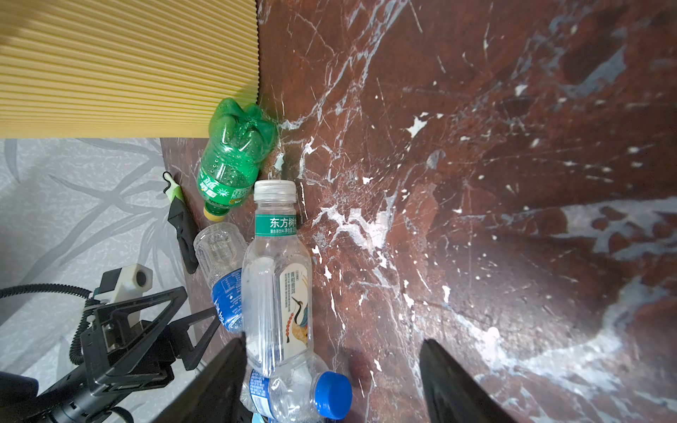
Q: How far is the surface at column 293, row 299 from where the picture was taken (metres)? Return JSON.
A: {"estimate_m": 0.215}
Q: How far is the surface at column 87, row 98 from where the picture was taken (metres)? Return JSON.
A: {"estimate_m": 0.185}
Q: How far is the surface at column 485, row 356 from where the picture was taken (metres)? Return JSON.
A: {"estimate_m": 0.138}
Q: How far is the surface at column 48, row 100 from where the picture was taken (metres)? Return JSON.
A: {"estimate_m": 0.172}
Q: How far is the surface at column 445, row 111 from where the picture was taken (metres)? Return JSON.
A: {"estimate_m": 0.137}
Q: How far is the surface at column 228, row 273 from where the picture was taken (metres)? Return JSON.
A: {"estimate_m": 0.281}
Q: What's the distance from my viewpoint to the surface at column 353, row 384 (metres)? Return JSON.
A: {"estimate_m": 0.221}
